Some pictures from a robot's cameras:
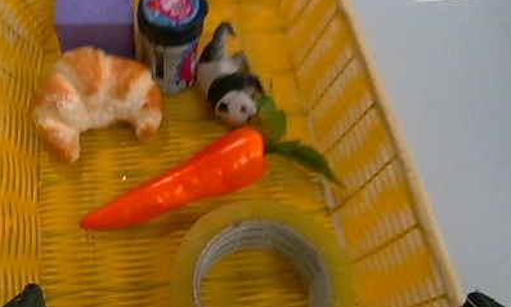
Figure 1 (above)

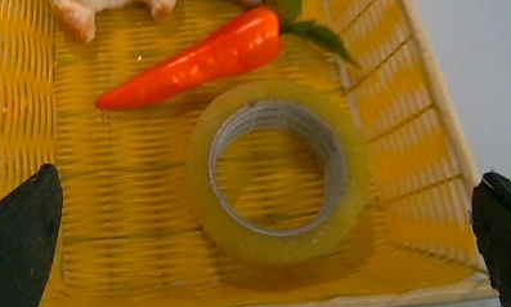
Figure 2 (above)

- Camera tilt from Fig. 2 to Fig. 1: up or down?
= up
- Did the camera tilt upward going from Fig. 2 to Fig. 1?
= yes
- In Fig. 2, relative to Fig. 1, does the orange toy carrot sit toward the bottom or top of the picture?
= top
